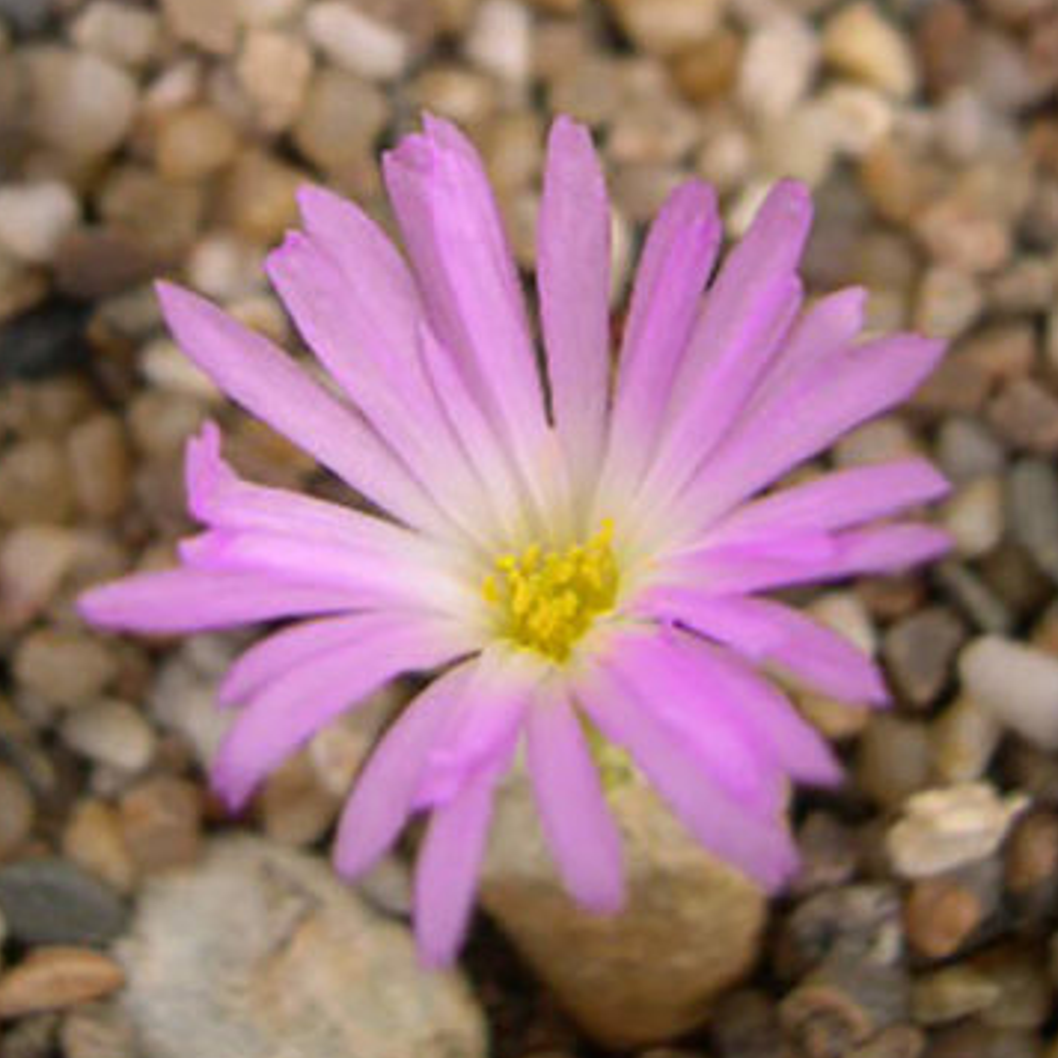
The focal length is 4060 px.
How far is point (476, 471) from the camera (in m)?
0.131
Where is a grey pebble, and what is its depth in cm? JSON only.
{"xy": [54, 901], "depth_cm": 14.6}
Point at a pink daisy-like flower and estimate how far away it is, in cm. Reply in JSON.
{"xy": [542, 518], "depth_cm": 13.2}
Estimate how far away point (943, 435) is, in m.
0.155
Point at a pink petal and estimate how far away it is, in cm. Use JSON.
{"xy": [575, 289], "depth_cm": 12.8}
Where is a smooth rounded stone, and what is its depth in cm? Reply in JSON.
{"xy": [298, 1032], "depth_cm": 14.1}
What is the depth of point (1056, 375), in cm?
15.8
